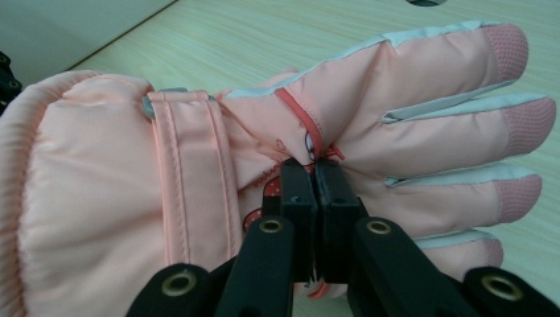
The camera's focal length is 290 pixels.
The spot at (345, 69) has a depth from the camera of ten centimetres.
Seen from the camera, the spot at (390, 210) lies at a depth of eleven centimetres.
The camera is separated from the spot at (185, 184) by nine centimetres.
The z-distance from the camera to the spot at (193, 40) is thirty-five centimetres.
